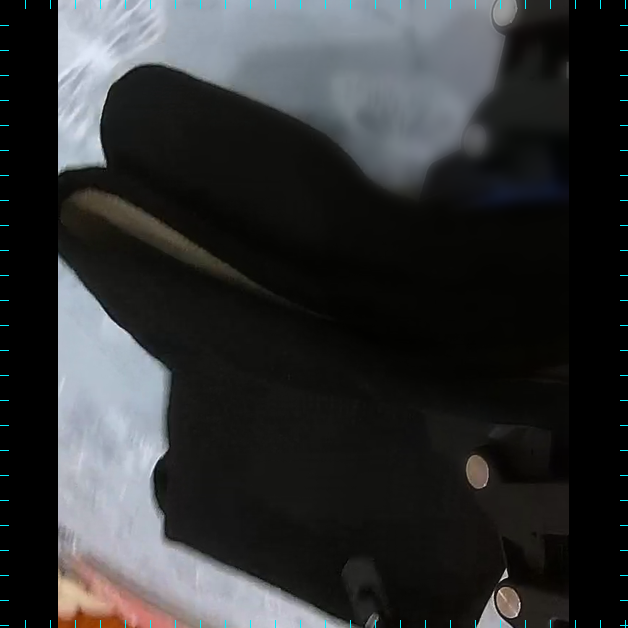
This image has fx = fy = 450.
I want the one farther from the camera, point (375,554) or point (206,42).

Point (375,554) is further.

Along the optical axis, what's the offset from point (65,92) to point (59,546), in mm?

Around 831 millimeters, I think.

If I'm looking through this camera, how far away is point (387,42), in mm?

Depth: 142 millimeters.

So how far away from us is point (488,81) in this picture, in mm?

The depth is 136 millimeters.

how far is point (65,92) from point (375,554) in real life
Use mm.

~317 millimeters

